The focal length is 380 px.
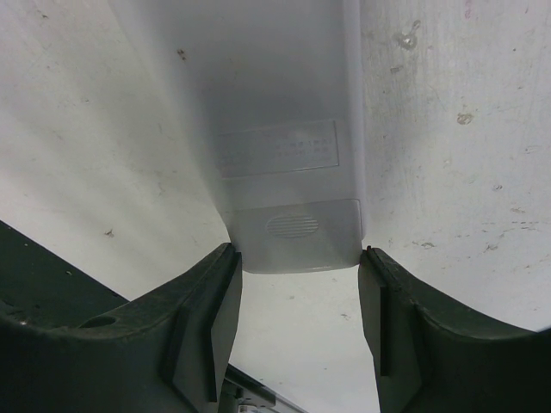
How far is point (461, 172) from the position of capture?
0.456 feet

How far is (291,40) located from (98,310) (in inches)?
8.66

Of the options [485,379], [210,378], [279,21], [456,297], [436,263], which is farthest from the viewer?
[456,297]

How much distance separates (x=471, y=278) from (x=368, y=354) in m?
0.14

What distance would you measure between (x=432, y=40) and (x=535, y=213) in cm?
10.5

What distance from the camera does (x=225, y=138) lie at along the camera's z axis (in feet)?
0.36

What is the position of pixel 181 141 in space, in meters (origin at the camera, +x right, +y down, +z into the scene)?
(-0.032, -0.023, 0.133)

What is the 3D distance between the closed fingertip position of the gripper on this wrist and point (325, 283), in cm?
7.1

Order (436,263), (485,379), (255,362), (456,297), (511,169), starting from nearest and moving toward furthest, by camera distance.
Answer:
(485,379) → (511,169) → (436,263) → (456,297) → (255,362)

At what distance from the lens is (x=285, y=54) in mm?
91

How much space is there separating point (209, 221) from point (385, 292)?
8.9cm

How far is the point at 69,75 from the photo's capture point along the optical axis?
11.4 centimetres

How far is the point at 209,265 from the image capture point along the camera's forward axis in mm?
119

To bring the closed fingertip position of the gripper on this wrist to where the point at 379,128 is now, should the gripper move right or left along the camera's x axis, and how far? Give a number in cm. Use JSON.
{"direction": "right", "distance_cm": 2.5}

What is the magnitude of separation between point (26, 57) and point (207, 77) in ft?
0.18

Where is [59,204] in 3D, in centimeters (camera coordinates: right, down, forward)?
(-8.9, -0.1, 16.2)

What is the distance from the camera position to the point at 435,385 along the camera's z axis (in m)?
0.07

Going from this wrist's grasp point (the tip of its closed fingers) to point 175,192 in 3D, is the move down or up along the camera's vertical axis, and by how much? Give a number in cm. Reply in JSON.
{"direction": "up", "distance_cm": 2.4}

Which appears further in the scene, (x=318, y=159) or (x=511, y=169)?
(x=511, y=169)

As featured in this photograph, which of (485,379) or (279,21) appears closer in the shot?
(485,379)

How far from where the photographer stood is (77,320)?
0.845 feet

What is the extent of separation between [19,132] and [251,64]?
0.295 feet

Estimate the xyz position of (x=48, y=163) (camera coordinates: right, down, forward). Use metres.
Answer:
(-0.083, -0.016, 0.143)

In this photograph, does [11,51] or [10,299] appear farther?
[10,299]

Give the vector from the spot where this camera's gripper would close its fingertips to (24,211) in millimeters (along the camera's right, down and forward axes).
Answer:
(-115, -16, 17)

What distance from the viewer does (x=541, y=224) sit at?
164 mm

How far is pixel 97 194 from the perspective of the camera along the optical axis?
156mm
